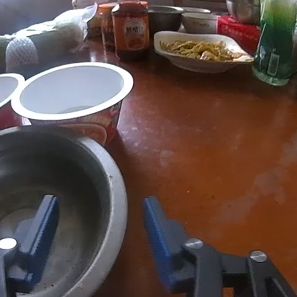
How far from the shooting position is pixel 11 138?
14.3 cm

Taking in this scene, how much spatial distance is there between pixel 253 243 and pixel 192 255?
8.5 cm

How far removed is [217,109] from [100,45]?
316mm

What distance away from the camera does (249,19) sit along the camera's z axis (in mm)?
352

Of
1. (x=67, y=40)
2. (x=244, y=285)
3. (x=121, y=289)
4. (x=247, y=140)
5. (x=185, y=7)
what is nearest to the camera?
(x=244, y=285)

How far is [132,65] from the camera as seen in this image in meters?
0.349

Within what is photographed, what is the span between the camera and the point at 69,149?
0.464ft

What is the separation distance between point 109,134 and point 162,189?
0.226 feet

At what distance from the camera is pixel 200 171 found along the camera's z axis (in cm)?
18.3

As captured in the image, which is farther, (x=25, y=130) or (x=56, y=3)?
(x=56, y=3)

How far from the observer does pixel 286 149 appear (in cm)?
20.4

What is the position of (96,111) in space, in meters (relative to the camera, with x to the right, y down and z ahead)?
(-0.036, -0.025, 0.148)

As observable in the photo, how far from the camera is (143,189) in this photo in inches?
6.63

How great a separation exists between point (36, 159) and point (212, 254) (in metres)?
0.132

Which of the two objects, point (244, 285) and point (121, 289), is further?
point (121, 289)

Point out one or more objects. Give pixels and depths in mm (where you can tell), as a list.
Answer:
- metal bowl [35, 203]
- brown worktop [233, 167]: 186 mm

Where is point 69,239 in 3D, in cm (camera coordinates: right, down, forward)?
(-4.9, 6.1, 13.1)

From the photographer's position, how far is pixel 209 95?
27.8 centimetres
